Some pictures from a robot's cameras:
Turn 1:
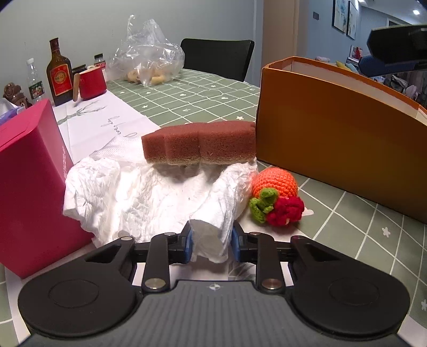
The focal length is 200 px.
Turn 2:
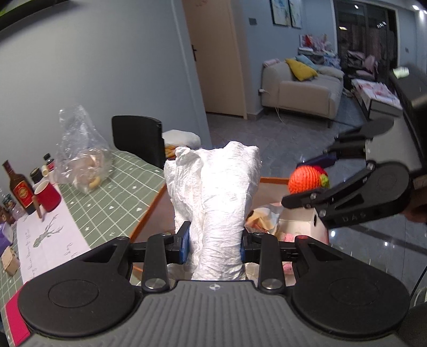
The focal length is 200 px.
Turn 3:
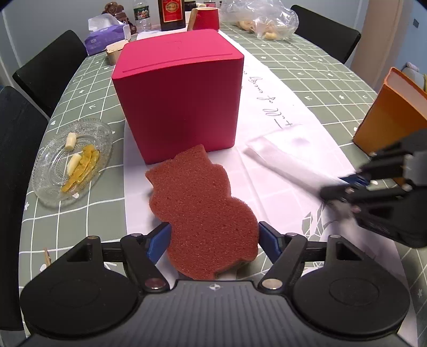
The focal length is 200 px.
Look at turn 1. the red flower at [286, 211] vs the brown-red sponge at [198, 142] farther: the brown-red sponge
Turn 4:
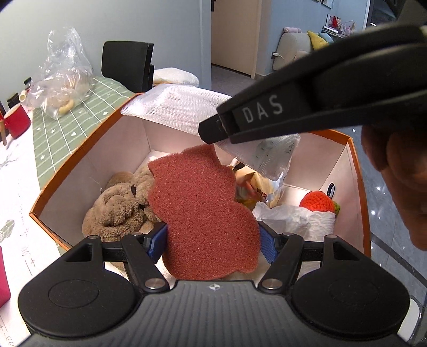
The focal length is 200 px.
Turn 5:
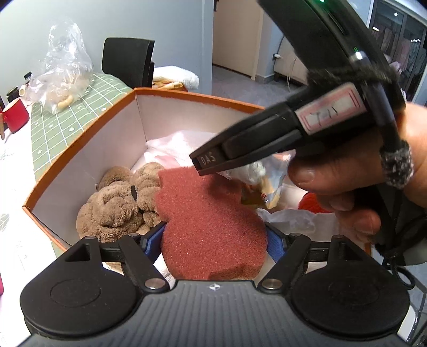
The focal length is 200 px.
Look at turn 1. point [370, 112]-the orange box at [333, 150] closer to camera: point [370, 112]
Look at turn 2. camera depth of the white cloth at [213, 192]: 11.8 cm
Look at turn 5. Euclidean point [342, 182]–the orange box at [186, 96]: 20.5 cm
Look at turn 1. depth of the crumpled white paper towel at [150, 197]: 18.9 cm
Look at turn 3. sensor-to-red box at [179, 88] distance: 16.1 cm
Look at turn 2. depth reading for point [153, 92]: 114.1 cm
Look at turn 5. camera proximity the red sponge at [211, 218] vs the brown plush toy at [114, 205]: the red sponge
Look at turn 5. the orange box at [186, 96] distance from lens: 23.1 cm
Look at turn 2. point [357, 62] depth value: 291.7 cm
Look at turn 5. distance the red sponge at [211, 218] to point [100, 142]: 17.3 cm
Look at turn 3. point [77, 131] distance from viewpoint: 26.2 cm
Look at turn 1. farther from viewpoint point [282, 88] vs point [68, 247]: point [282, 88]
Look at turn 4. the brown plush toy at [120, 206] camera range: 18.7 cm
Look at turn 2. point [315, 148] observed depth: 182.5 cm
